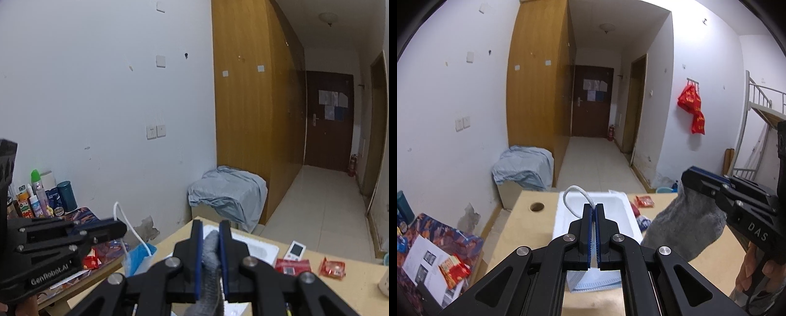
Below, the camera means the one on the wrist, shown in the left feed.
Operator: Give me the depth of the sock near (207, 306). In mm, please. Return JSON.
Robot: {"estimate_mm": 78}
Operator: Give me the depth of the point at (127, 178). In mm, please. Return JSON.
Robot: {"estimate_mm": 1196}
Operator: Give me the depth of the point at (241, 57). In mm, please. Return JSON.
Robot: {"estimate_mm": 1551}
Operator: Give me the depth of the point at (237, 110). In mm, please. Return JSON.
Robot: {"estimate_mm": 1721}
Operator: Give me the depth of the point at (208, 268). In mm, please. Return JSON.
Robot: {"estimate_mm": 89}
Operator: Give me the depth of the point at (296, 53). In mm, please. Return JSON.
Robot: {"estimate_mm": 2310}
